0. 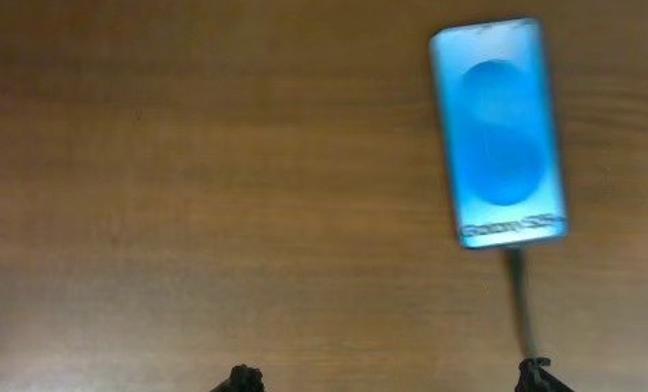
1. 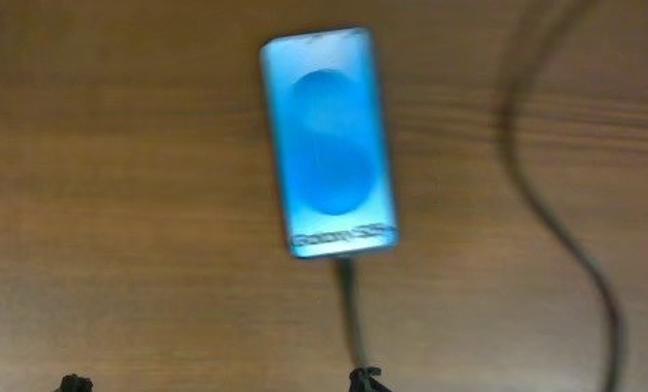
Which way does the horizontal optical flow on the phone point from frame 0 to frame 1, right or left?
left
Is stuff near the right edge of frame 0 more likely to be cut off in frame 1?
no
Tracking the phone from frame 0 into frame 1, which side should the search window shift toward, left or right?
left
